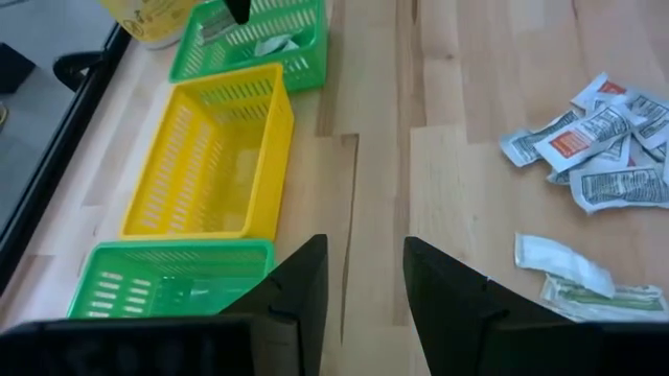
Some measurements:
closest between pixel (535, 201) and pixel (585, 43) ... pixel (535, 201)
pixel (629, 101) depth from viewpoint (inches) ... 8.9
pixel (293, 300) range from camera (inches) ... 2.6
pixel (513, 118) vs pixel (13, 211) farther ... pixel (13, 211)
